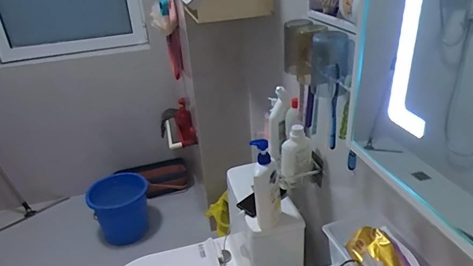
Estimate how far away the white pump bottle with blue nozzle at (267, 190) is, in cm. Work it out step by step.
Endpoints: (260, 138), (270, 228)
True size ≈ 25.7 cm
Size in the image = √((270 − 260)² + (228 − 138)²) = 91 px
Focal length ≈ 360 px
Distance = focal length × true size ÷ size in the image = 360 × 25.7 ÷ 91 = 101.7 cm
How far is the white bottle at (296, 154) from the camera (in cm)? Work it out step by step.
Endpoints: (296, 124), (296, 175)
True size ≈ 14.7 cm
Size in the image = 175 − 124 = 51 px
Distance = focal length × true size ÷ size in the image = 360 × 14.7 ÷ 51 = 103.8 cm
